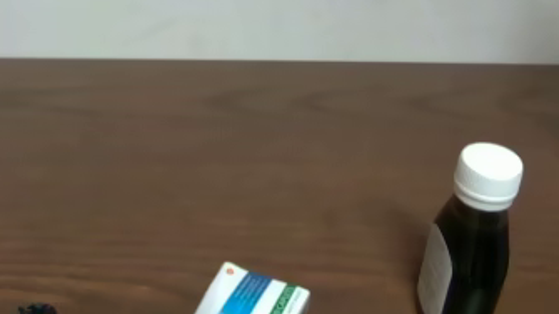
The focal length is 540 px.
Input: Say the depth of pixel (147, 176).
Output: approx. 43.4 centimetres
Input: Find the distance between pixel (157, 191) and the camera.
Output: approx. 41.7 centimetres
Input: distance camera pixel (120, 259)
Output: approx. 35.6 centimetres
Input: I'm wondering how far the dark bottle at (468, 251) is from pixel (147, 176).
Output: approx. 26.2 centimetres
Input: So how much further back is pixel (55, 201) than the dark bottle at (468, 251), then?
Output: approx. 14.4 centimetres
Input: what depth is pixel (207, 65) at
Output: approx. 61.2 centimetres
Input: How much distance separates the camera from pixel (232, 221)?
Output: approx. 38.8 centimetres
